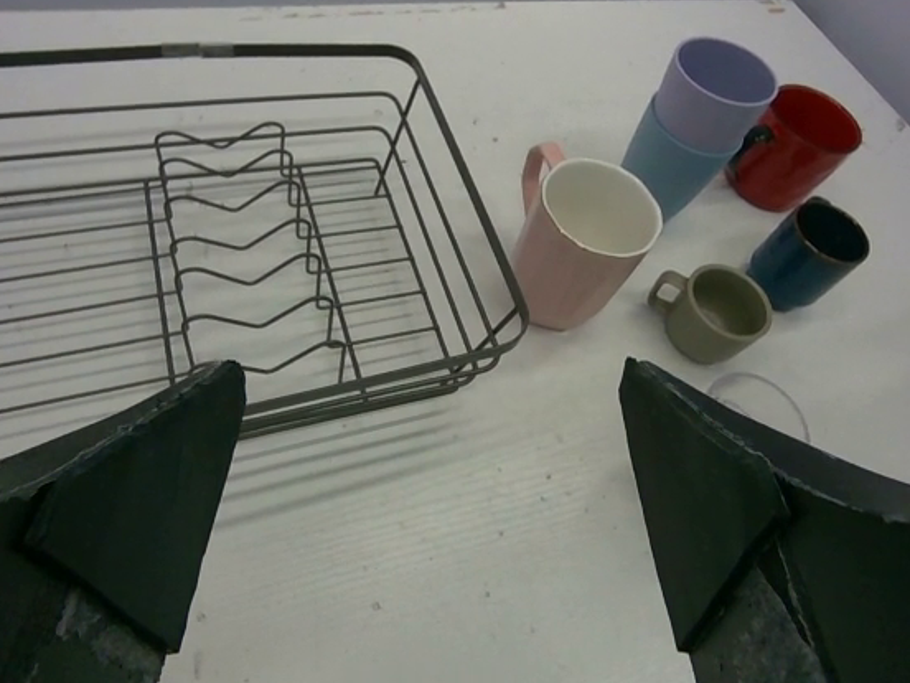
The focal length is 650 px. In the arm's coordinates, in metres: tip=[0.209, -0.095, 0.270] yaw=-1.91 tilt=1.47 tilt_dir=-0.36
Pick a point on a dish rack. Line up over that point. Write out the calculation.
Dish rack: at (274, 213)
Going straight down, the gripper lands at: (352, 612)
Error right in the picture ≈ -0.085 m
Error up in the picture ≈ 0.276 m
Picture right, in the arm's axes = (cos(yaw), sin(yaw)) = (cos(-1.91), sin(-1.91)) = (-0.333, -0.943)
Picture up, in the arm's axes = (-sin(yaw), cos(yaw)) = (0.943, -0.333)
Move = error right * picture right + error up * picture up = -0.085 * (-0.333, -0.943) + 0.276 * (0.943, -0.333) = (0.289, -0.012) m
Target = tip + move = (0.209, -0.095) + (0.289, -0.012) = (0.498, -0.107) m
Distance to move = sqrt(0.289^2 + (-0.012)^2) = 0.289 m
Lined up to begin with (within 0.02 m)? 0.289 >= 0.02, so no
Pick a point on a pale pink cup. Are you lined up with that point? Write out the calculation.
Pale pink cup: at (592, 218)
Going straight down, the gripper lands at: (352, 612)
Error right in the picture ≈ 0.142 m
Error up in the picture ≈ 0.244 m
Picture right, in the arm's axes = (cos(yaw), sin(yaw)) = (cos(-1.91), sin(-1.91)) = (-0.333, -0.943)
Picture up, in the arm's axes = (-sin(yaw), cos(yaw)) = (0.943, -0.333)
Move = error right * picture right + error up * picture up = 0.142 * (-0.333, -0.943) + 0.244 * (0.943, -0.333) = (0.183, -0.215) m
Target = tip + move = (0.209, -0.095) + (0.183, -0.215) = (0.392, -0.310) m
Distance to move = sqrt(0.183^2 + (-0.215)^2) = 0.282 m
Lined up (within 0.02 m)? 0.282 >= 0.02, so no
